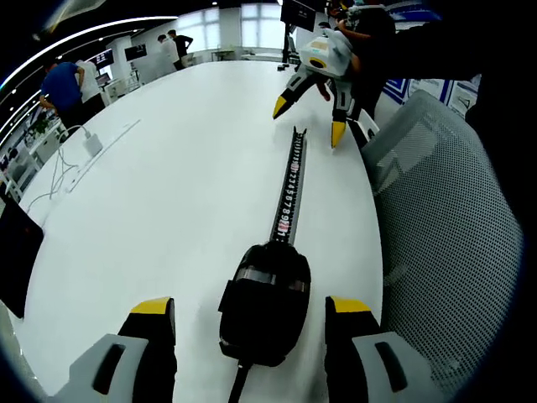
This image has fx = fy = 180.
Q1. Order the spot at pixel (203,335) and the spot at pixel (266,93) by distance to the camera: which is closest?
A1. The spot at pixel (203,335)

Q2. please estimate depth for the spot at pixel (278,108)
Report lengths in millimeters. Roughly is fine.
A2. 311 mm

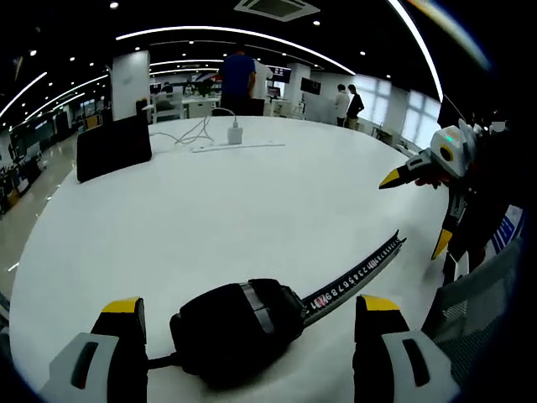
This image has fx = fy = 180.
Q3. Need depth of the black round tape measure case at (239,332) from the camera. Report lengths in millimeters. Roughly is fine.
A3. 65 mm

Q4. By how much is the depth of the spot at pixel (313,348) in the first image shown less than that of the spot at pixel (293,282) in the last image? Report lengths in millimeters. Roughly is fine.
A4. 56 mm

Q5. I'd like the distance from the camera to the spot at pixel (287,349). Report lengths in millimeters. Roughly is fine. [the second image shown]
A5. 121 mm

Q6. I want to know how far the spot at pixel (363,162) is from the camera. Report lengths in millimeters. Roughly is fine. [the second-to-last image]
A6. 313 mm

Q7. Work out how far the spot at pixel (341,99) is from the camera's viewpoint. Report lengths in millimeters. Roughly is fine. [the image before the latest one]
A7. 239 mm

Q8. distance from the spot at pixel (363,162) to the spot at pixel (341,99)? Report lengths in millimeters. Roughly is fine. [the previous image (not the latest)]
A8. 138 mm

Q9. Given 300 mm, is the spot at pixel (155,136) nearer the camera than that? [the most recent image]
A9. No

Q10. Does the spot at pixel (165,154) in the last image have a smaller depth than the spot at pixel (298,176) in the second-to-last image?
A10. No

